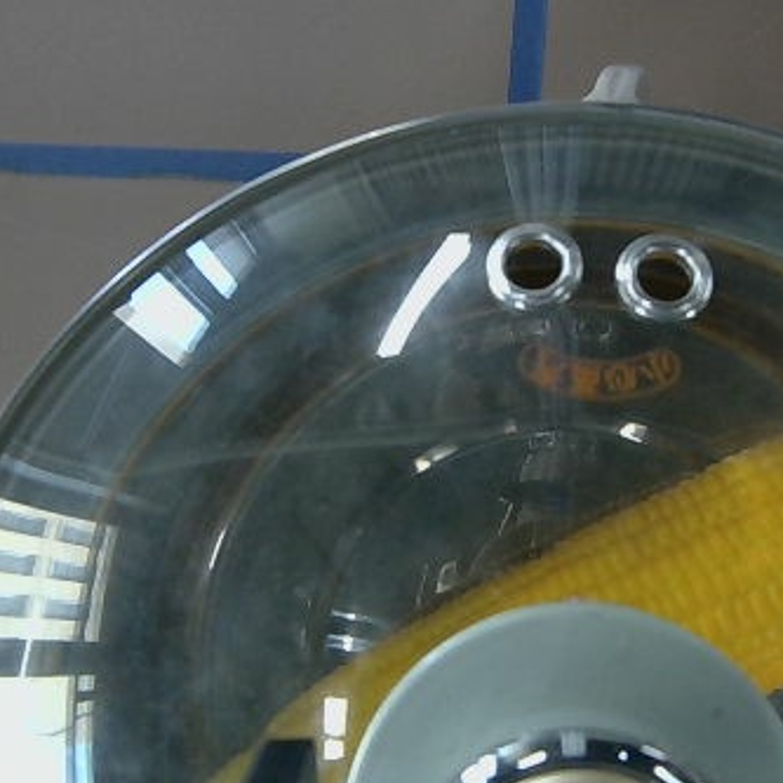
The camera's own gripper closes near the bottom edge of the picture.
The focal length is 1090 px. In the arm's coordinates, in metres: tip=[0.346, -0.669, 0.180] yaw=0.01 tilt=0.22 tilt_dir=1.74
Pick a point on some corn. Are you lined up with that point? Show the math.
Corn: pixel (777, 551)
Going straight down, the gripper lands at: (591, 770)
Gap right in the image ≈ 0.041 m
Gap up in the image ≈ 0.029 m
Image right, in the arm's axes = (cos(yaw), sin(yaw)) = (cos(0.01), sin(0.01)) = (1.000, 0.010)
Image up, in the arm's axes = (-sin(yaw), cos(yaw)) = (-0.010, 1.000)
Move = gap right × image right + gap up × image up = 0.041 × (1.000, 0.010) + 0.029 × (-0.010, 1.000) = (0.041, 0.029) m
New position = tip + move = (0.346, -0.669) + (0.041, 0.029) = (0.387, -0.640) m
Distance to move = √(0.041² + 0.029²) = 0.050 m
Lined up (within 0.02 m)? 0.050 ≥ 0.02, so no
